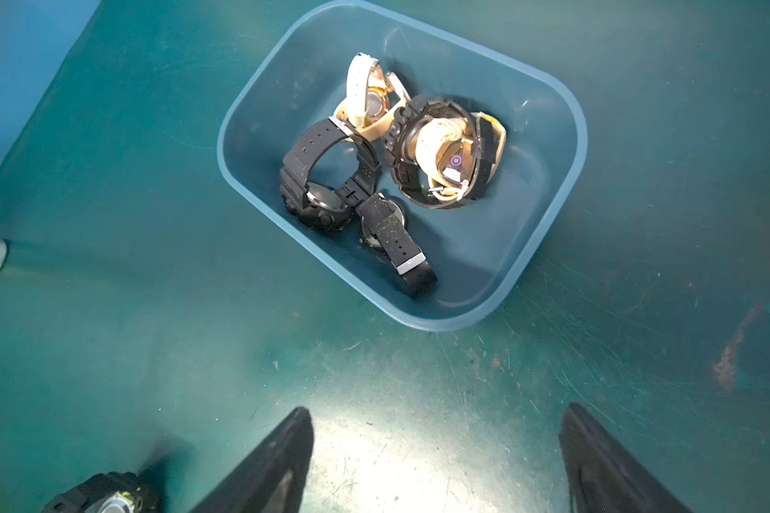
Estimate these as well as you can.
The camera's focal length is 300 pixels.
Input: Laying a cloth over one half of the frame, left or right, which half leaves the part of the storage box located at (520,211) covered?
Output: right
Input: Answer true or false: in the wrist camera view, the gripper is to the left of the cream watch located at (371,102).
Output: false
